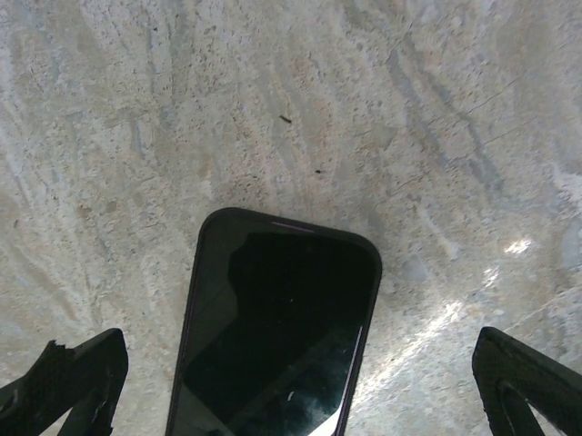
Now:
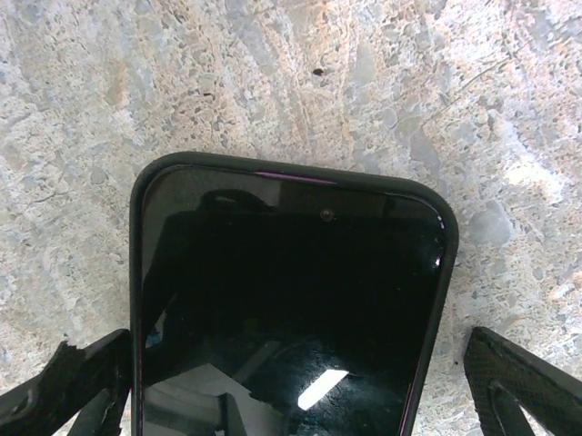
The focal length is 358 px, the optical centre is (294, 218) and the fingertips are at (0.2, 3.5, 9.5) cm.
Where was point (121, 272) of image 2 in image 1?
[187, 275]
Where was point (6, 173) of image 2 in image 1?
[132, 209]
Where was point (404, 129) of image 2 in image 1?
[364, 207]
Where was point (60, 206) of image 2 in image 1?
[158, 231]
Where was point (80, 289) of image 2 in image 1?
[159, 284]
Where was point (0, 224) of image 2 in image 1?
[120, 238]
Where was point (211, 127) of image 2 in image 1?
[254, 195]
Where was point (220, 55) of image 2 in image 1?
[265, 157]
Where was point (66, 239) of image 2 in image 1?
[158, 251]
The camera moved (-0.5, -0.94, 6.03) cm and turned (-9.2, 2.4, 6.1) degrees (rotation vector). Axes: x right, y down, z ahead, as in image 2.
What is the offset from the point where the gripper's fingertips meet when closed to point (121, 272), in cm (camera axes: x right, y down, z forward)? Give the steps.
Same point in image 1: (187, 275)
Lens distortion: small
Without the rotation = (187, 275) rotated by (9.2, -2.4, -6.1) degrees = (176, 229)
Shift in x = 176 − 121 = 55 px
Pixels from centre = 176 − 294 = -118 px
Depth = (focal length × move right − pixels from centre × move ahead) / shift = (358 × (-0.5) − (-118) × 6.03) / 55 = (-179 − (-711.54)) / 55 = 532.54 / 55 = 9.7 cm
Right of the camera = (x − centre x) × depth / focal length = (121 − 294) × 9.7 / 358 = -4.7 cm
Down from the camera = (y − centre y) × depth / focal length = (272 − 218) × 9.7 / 358 = 1.5 cm
Offset = (right, down, depth) − fingertips = (-4.7, 1.5, 9.7) − (0.2, 3.5, 9.5) = (-4.9, -2.0, 0.2) cm
Would closing now pinch that exact spot? maybe
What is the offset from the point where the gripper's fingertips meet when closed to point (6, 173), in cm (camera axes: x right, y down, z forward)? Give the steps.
Same point in image 1: (132, 209)
Lens distortion: small
Without the rotation = (132, 209) rotated by (9.2, -2.4, -6.1) degrees = (108, 169)
Shift in x = 108 − 6 = 102 px
Pixels from centre = 108 − 294 = -186 px
Depth = (focal length × move right − pixels from centre × move ahead) / shift = (358 × (-0.5) − (-186) × 6.03) / 102 = (-179 − (-1121.58)) / 102 = 942.58 / 102 = 9.2 cm
Right of the camera = (x − centre x) × depth / focal length = (6 − 294) × 9.2 / 358 = -7.4 cm
Down from the camera = (y − centre y) × depth / focal length = (173 − 218) × 9.2 / 358 = -1.2 cm
Offset = (right, down, depth) − fingertips = (-7.4, -1.2, 9.2) − (0.2, 3.5, 9.5) = (-7.6, -4.7, -0.3) cm
Would closing now pinch that exact spot? no
